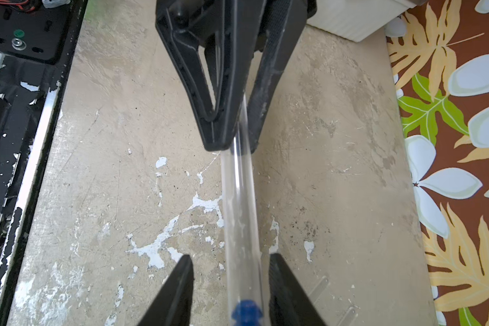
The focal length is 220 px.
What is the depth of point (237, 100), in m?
0.094
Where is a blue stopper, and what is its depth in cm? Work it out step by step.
Location: (245, 316)
Edges: (232, 318), (261, 318)
Apparent span = 261 - 232 = 29 px
Real span ≈ 1.1 cm
Distance from the camera = focal length * real span / apparent span = 220 * 1.1 / 29 = 8.3 cm
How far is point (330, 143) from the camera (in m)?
0.438
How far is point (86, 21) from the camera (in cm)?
30.6
